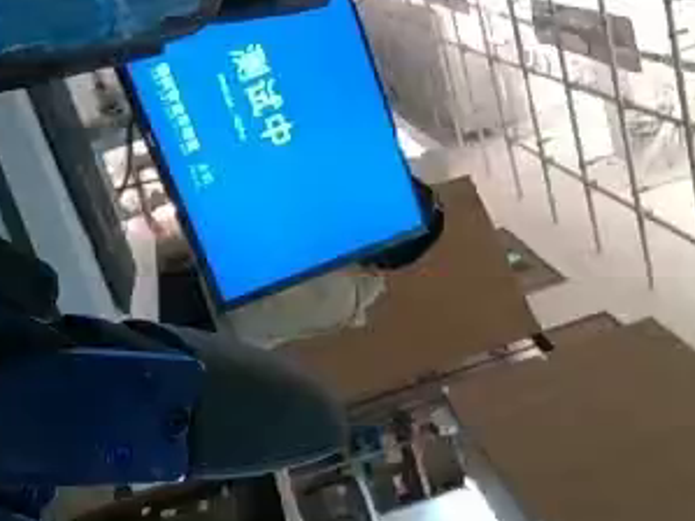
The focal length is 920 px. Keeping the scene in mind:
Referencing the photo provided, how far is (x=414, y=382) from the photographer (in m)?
3.934

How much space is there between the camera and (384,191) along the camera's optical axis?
1415 mm

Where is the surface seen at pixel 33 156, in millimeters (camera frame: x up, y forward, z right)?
(128, 1092, -390)

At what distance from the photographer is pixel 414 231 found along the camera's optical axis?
1.449 meters

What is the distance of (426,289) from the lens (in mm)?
3955

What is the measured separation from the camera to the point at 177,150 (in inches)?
50.92

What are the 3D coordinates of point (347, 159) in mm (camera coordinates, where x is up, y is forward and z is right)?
(153, 1381, -3)

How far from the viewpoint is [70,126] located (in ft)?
4.014

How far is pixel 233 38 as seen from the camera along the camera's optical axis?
1.270m

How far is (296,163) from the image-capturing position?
135.6 centimetres

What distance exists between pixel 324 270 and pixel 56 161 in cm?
45.4

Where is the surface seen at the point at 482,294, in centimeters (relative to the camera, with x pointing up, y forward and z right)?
(-13.9, 402.6, 56.2)

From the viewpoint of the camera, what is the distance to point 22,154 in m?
1.087
